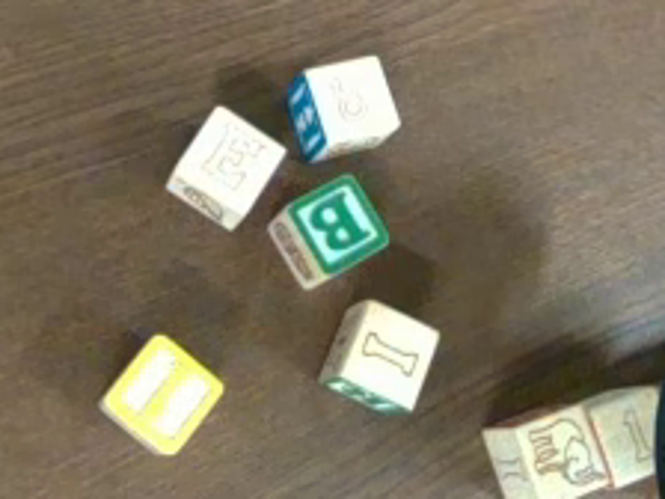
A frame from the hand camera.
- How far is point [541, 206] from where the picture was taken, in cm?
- 41.2 centimetres.
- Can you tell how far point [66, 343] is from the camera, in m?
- 0.346 metres.
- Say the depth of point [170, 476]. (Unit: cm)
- 34.7 centimetres.
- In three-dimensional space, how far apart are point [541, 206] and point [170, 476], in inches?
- 7.4 inches.
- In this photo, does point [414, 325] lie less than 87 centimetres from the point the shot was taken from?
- Yes.
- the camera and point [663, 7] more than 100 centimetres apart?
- No.
